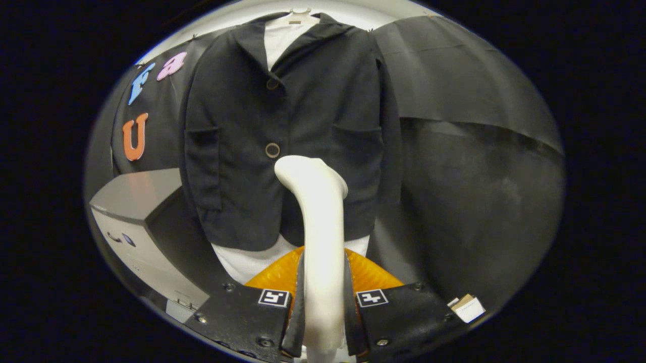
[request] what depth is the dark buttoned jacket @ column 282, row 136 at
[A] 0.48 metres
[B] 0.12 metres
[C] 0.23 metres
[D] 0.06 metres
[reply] [C] 0.23 metres
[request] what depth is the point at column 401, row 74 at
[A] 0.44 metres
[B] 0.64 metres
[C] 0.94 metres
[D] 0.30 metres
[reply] [A] 0.44 metres
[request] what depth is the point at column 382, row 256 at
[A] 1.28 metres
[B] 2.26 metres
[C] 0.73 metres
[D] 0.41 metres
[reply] [C] 0.73 metres
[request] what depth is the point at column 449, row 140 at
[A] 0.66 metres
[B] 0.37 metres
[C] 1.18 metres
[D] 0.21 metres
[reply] [B] 0.37 metres
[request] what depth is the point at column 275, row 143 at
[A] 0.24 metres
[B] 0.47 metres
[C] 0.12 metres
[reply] [A] 0.24 metres
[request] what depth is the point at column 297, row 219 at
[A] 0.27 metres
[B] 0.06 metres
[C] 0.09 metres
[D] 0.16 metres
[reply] [A] 0.27 metres
